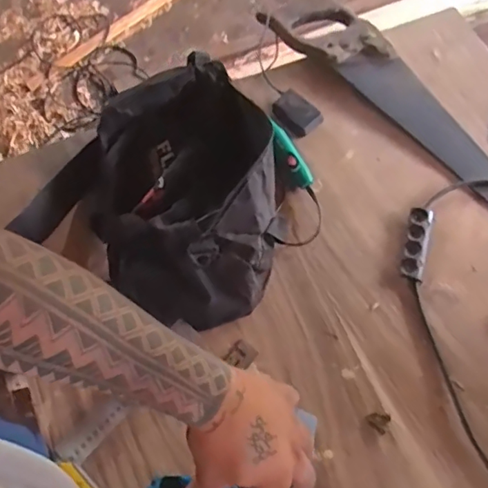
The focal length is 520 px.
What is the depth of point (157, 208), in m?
0.64
